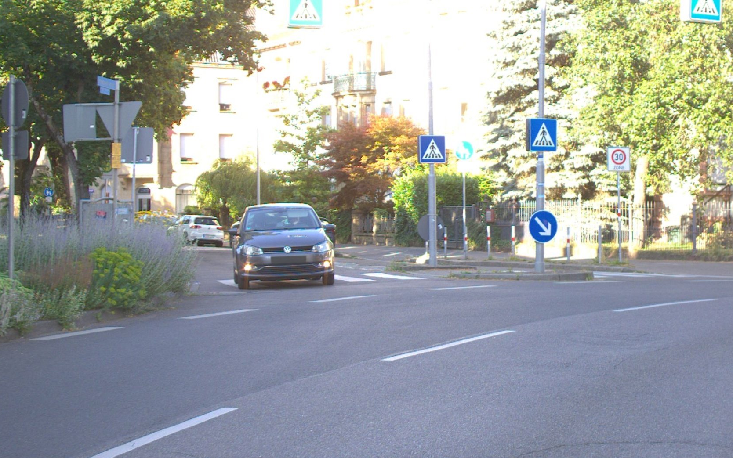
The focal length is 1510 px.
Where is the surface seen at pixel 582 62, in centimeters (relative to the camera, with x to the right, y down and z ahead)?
(689, -528, 4796)

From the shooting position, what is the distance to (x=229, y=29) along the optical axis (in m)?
36.8

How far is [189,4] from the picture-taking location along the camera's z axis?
118 ft

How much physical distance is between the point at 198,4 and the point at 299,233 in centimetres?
1239

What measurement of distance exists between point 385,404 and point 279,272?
49.2 feet

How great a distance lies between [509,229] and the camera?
4846cm

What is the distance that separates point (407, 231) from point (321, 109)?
15840 millimetres

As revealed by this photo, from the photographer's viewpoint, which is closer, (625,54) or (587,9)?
(625,54)

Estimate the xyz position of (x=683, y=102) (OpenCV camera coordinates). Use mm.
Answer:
(8172, -3230, 38745)

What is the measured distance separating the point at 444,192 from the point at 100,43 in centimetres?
1922

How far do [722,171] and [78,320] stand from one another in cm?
2703

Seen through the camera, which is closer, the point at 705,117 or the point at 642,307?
the point at 642,307

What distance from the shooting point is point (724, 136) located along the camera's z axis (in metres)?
38.5

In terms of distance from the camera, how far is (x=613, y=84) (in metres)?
42.7

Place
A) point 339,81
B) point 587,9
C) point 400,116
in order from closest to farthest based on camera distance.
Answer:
point 587,9
point 400,116
point 339,81

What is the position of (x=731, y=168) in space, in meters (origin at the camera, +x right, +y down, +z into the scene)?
(11.23, -1.86, 46.37)

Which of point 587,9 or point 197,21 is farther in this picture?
point 587,9

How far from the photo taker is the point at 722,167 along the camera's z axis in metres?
42.0

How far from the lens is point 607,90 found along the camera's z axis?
45.8 metres

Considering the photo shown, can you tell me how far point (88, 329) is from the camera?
53.9ft

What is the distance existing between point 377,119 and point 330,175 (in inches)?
186

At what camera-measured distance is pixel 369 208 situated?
6412cm

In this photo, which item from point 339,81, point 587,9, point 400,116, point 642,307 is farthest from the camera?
point 339,81
